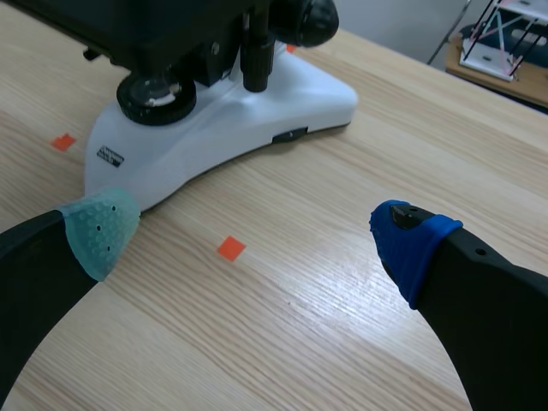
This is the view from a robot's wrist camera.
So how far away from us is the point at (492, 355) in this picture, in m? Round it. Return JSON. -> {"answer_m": 0.07}
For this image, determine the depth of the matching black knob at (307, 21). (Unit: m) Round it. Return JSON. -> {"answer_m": 0.27}
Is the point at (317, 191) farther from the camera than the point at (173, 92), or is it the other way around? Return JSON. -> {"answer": "point at (317, 191)"}
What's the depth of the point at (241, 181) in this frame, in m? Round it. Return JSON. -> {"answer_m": 0.35}
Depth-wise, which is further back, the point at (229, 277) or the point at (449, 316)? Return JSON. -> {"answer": "point at (229, 277)"}
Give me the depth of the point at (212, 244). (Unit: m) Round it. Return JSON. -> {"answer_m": 0.31}
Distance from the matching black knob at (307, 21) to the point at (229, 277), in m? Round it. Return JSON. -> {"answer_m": 0.22}
